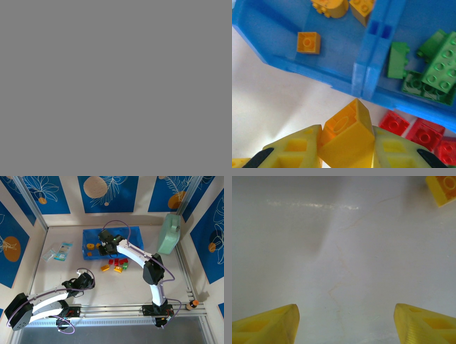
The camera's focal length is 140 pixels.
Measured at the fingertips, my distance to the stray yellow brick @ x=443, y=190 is 13.7 centimetres.
